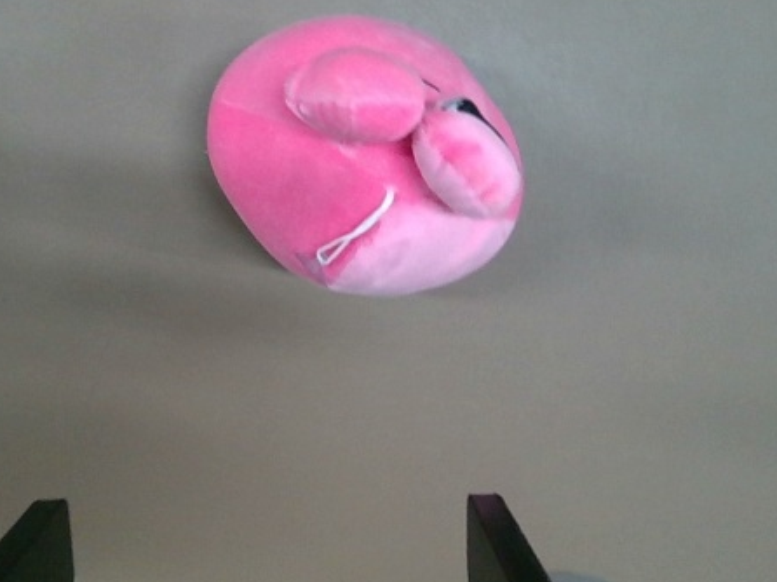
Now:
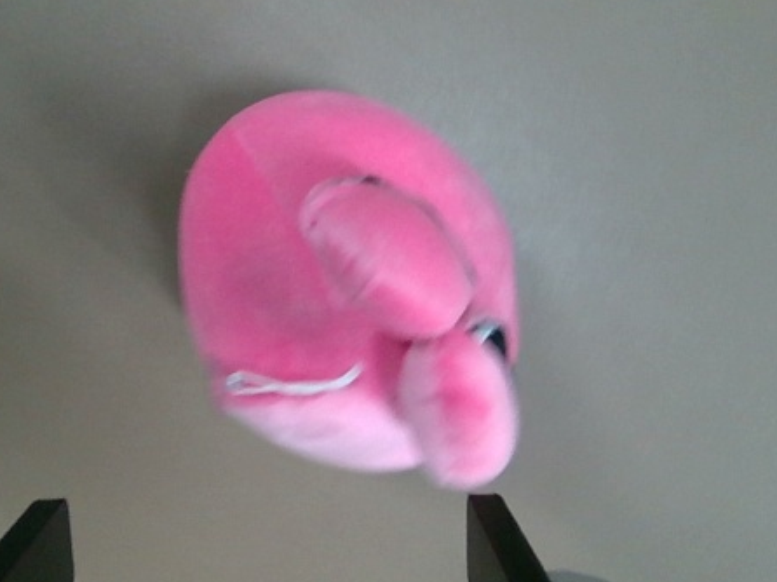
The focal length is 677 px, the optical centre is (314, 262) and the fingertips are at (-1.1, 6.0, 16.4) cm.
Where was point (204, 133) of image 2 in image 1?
[202, 121]
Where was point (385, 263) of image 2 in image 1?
[352, 93]
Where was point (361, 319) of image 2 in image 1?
[373, 153]
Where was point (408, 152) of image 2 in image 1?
[340, 34]
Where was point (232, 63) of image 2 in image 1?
[190, 67]
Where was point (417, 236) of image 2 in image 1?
[361, 61]
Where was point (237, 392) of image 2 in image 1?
[327, 263]
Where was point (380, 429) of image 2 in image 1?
[437, 223]
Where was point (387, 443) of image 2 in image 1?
[447, 233]
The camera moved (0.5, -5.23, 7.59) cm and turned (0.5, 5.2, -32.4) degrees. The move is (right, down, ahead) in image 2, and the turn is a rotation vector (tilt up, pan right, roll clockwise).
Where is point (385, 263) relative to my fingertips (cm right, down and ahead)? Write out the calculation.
Same point in image 1: (352, 93)
Lens distortion: small
Corrected for the turn = (352, 93) rotated by (-0.5, -5.2, 32.4) degrees = (376, 130)
Shift in y = 130 − 263 = -133 px
Pixels from centre = 130 − 262 = -132 px
Depth = (focal length × move down − pixels from centre × move ahead) / shift = (677 × (-5.23) − (-132) × 7.59) / (-133) = (-3540.71 − (-1001.88)) / (-133) = -2538.83 / (-133) = 19.1 cm
Right of the camera = (x − centre x) × depth / focal length = (385 − 314) × 19.1 / 677 = 2.0 cm
Down from the camera = (y − centre y) × depth / focal length = (263 − 262) × 19.1 / 677 = 0.0 cm
From the fingertips = (right, down, depth) − fingertips = (2.0, 0.0, 19.1) − (-1.1, 6.0, 16.4) = (3.1, -6.0, 2.7) cm
If I closed now, would that point be between the fingertips? no
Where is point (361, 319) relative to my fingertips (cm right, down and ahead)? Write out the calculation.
Same point in image 1: (373, 153)
Lens distortion: small
Corrected for the turn = (373, 153) rotated by (-0.5, -5.2, 32.4) degrees = (362, 191)
Shift in y = 191 − 319 = -128 px
Pixels from centre = 191 − 262 = -71 px
Depth = (focal length × move down − pixels from centre × move ahead) / shift = (677 × (-5.23) − (-71) × 7.59) / (-128) = (-3540.71 − (-538.89)) / (-128) = -3001.82 / (-128) = 23.5 cm
Right of the camera = (x − centre x) × depth / focal length = (361 − 314) × 23.5 / 677 = 1.6 cm
Down from the camera = (y − centre y) × depth / focal length = (319 − 262) × 23.5 / 677 = 2.0 cm
From the fingertips = (right, down, depth) − fingertips = (1.6, 2.0, 23.5) − (-1.1, 6.0, 16.4) = (2.7, -4.0, 7.1) cm
If I closed now, would that point be between the fingertips? no
